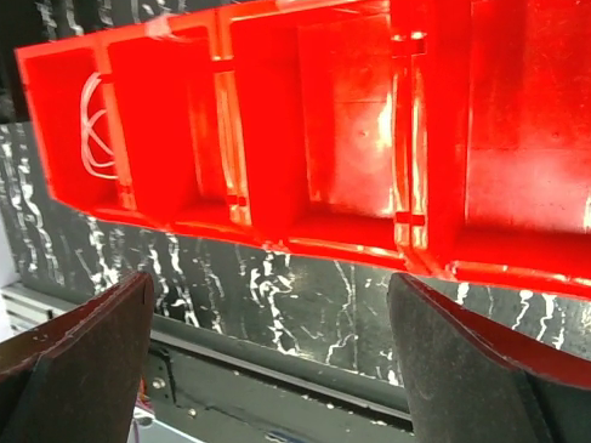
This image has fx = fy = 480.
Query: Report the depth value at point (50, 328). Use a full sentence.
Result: Along the camera's viewing axis, point (50, 328) is 3.7 inches out.
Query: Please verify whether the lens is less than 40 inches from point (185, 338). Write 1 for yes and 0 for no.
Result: 1
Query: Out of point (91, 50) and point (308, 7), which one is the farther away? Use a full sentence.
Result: Of point (91, 50) and point (308, 7), the one sitting further away is point (91, 50).
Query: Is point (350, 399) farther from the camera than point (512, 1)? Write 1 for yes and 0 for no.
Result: 1
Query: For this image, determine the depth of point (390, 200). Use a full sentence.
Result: The camera is separated from point (390, 200) by 13.8 inches.
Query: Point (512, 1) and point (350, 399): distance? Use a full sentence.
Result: From point (512, 1) to point (350, 399) it is 13.4 inches.
